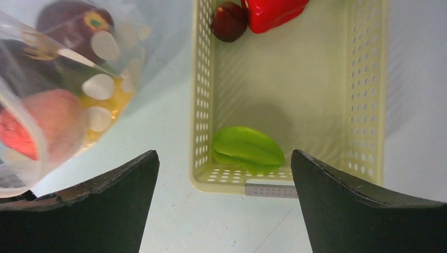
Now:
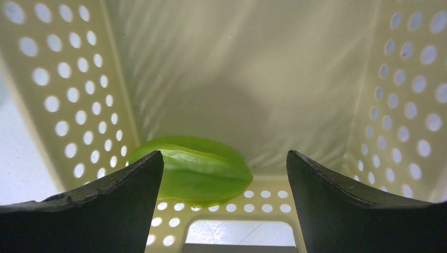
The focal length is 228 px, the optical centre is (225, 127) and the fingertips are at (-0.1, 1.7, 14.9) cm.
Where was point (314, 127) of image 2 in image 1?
[320, 134]
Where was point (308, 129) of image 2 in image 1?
[317, 135]
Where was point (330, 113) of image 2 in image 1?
[329, 125]
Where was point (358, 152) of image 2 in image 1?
[348, 152]
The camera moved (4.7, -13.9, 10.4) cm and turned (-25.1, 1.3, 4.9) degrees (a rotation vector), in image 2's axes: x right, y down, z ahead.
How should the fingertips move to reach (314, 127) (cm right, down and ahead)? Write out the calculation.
In image 1: (320, 134)
Lens distortion: small
Corrected for the turn = (320, 134) rotated by (25.1, -1.3, -4.9) degrees = (318, 20)
Parallax in y = 20 - 127 = -107 px
Pixels from centre = 20 - 127 = -107 px
Depth = (focal length * move down - pixels from centre * move ahead) / parallax = (228 * (-13.9) - (-107) * 10.4) / (-107) = (-3169.2 - (-1112.8)) / (-107) = -2056.4 / (-107) = 19.2 cm
Right of the camera = (x - centre x) * depth / focal length = (314 - 225) * 19.2 / 228 = 7.5 cm
Down from the camera = (y - centre y) * depth / focal length = (127 - 127) * 19.2 / 228 = 0.0 cm
Offset = (right, down, depth) - fingertips = (7.5, 0.0, 19.2) - (-0.1, 1.7, 14.9) = (7.6, -1.7, 4.3) cm
Between the fingers? no
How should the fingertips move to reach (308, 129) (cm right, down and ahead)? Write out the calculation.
In image 1: (317, 135)
Lens distortion: small
Corrected for the turn = (317, 135) rotated by (25.1, -1.3, -4.9) degrees = (315, 22)
Parallax in y = 22 - 129 = -107 px
Pixels from centre = 22 - 127 = -105 px
Depth = (focal length * move down - pixels from centre * move ahead) / parallax = (228 * (-13.9) - (-105) * 10.4) / (-107) = (-3169.2 - (-1092)) / (-107) = -2077.2 / (-107) = 19.4 cm
Right of the camera = (x - centre x) * depth / focal length = (308 - 225) * 19.4 / 228 = 7.1 cm
Down from the camera = (y - centre y) * depth / focal length = (129 - 127) * 19.4 / 228 = 0.2 cm
Offset = (right, down, depth) - fingertips = (7.1, 0.2, 19.4) - (-0.1, 1.7, 14.9) = (7.2, -1.5, 4.5) cm
Between the fingers? no
